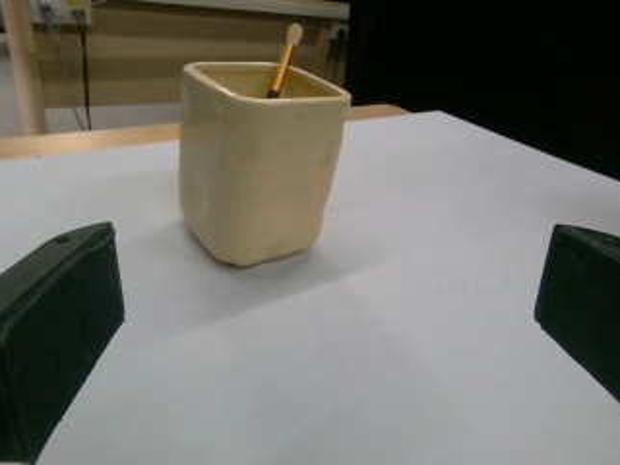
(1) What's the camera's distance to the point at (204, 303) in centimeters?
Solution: Estimated at 24.3 cm.
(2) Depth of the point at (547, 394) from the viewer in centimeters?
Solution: I'd estimate 23.3 cm.
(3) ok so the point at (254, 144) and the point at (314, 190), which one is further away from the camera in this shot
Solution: I think the point at (314, 190).
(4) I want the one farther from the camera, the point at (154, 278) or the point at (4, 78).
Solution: The point at (4, 78) is more distant.
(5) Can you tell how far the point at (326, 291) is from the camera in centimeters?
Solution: Roughly 27.3 cm from the viewpoint.
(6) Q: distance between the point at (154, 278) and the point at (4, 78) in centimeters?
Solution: roughly 319.7 cm
